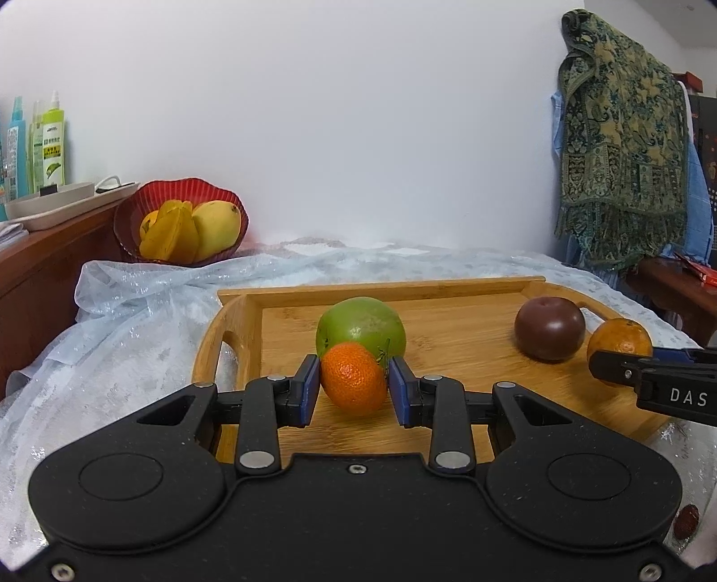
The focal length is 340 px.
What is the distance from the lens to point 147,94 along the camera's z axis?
0.488 meters

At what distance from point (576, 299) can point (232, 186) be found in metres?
0.598

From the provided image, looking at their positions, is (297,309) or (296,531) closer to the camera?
(296,531)

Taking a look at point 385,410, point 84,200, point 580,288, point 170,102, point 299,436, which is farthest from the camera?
point 170,102

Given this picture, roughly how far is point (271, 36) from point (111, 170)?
422 mm

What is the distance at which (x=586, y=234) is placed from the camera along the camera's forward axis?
1.918 feet

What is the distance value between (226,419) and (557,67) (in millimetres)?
923

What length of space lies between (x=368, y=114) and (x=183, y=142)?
36.5 centimetres

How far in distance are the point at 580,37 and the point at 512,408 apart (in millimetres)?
924

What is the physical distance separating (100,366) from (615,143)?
95.2 centimetres

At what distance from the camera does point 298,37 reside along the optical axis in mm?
504

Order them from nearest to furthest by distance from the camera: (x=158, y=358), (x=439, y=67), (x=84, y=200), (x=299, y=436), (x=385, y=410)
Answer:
1. (x=299, y=436)
2. (x=385, y=410)
3. (x=158, y=358)
4. (x=84, y=200)
5. (x=439, y=67)

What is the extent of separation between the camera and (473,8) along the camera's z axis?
20.19 inches

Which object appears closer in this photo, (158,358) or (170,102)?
(158,358)

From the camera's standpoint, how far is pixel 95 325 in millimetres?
264

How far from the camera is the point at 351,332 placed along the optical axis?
0.200 metres

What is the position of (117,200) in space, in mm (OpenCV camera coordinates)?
(-404, -137, 446)

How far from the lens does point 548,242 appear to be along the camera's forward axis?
2.508 ft

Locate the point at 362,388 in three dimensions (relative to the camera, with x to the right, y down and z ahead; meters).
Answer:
(0.002, 0.048, 0.145)

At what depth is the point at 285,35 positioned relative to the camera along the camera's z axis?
19.61 inches

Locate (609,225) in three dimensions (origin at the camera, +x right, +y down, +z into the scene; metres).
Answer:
(0.571, -0.127, 0.592)

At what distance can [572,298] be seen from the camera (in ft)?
1.036

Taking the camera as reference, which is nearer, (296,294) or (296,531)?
(296,531)
